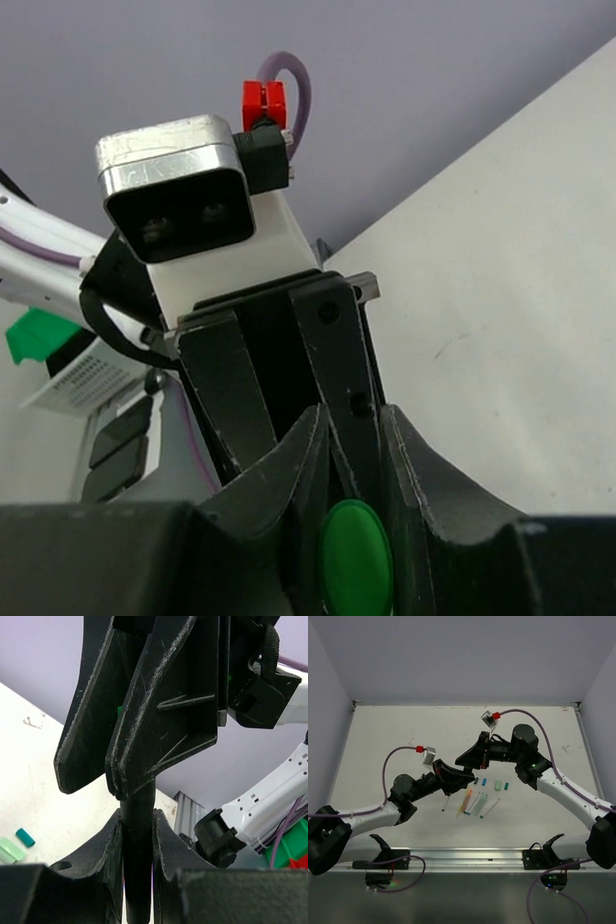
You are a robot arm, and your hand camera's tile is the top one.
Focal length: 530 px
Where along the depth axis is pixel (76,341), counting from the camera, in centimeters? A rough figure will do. 93 cm
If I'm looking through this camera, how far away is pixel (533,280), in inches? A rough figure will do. 19 in
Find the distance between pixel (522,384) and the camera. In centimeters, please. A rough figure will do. 44 cm
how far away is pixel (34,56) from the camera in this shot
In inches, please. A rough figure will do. 23 in
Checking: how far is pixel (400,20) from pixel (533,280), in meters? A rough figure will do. 0.34 m
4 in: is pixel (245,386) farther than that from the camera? Yep
